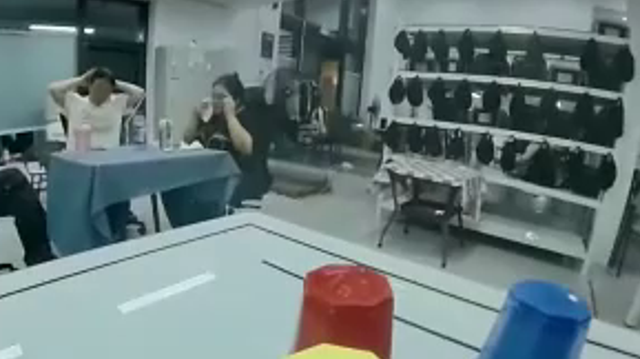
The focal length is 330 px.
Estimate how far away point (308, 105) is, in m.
4.672
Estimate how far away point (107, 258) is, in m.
0.336
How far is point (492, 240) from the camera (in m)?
2.964
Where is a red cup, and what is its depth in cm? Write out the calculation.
Location: (348, 304)
Opposite edges: (303, 305), (390, 318)
Size in the image = sqrt((390 - 303)^2 + (318 - 305)^2) = 88 px
True size: about 4.4 cm
Distance = focal length * true size / size in the image = 330 * 4.4 / 88 = 16.5 cm
